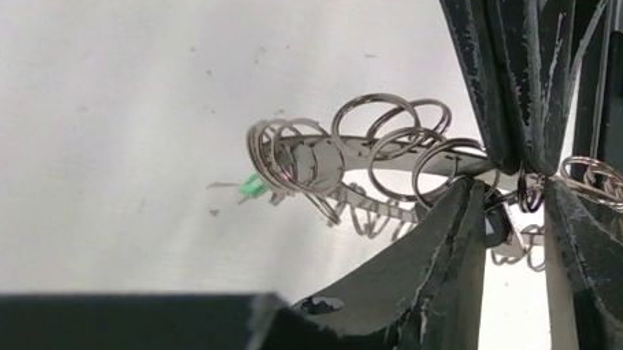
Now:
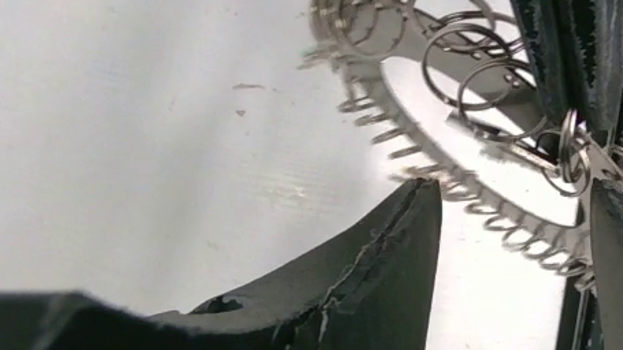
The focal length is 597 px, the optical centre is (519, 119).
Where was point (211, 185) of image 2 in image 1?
hidden
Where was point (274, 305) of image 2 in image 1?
on the gripper
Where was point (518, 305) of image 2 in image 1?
out of view
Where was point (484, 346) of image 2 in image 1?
out of view
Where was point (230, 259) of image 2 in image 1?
out of view
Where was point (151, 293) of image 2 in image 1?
out of view
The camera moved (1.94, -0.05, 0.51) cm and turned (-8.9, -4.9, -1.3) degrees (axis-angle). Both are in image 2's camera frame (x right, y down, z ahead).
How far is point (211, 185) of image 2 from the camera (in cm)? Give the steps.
In image 1: hidden, so can't triangulate
Depth by eye ≈ 33.9 cm
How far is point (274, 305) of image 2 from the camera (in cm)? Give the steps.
In image 1: it moves with the camera, so can't triangulate
Depth by eye ≈ 7.1 cm
